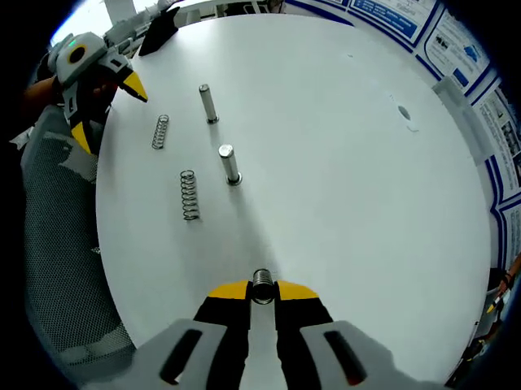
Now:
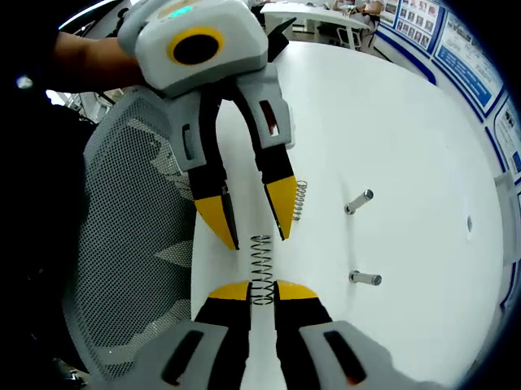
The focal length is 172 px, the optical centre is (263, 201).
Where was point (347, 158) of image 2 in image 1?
[210, 85]
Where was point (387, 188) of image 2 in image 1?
[259, 91]
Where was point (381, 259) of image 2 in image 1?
[267, 152]
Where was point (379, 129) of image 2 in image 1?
[250, 56]
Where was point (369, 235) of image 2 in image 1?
[242, 133]
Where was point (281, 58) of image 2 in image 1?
[166, 44]
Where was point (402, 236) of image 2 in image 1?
[292, 125]
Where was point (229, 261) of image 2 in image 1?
[117, 207]
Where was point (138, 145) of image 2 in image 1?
[54, 147]
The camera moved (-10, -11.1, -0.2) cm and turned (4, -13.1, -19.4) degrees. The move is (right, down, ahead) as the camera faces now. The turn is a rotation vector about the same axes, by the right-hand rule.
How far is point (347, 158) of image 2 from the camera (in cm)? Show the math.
Same point in image 1: (210, 85)
Lens distortion: too large to triangulate
Estimated depth ≈ 23.9 cm
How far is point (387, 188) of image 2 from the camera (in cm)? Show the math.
Same point in image 1: (259, 91)
Lens distortion: too large to triangulate
Estimated depth ≈ 21.9 cm
